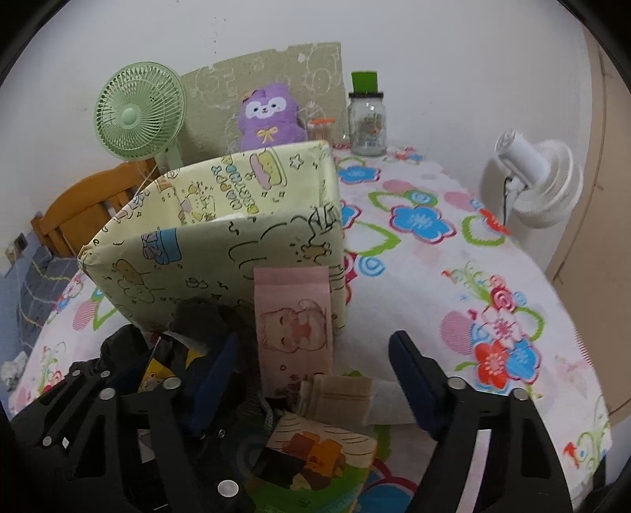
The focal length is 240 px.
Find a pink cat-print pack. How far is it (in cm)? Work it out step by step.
Pixel: (292, 298)
Opposite edges: (257, 337), (332, 332)
Span in the image = √((332 - 257)² + (337 - 332)²) = 75 px
True span ≈ 3.9 cm
Distance from the camera = focal length · true span / span in the image = 240 · 3.9 / 75 = 12.5 cm
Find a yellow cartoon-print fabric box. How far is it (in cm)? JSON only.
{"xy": [196, 234], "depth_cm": 11.0}
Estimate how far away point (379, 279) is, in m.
0.206
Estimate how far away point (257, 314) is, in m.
0.123
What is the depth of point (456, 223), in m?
0.257
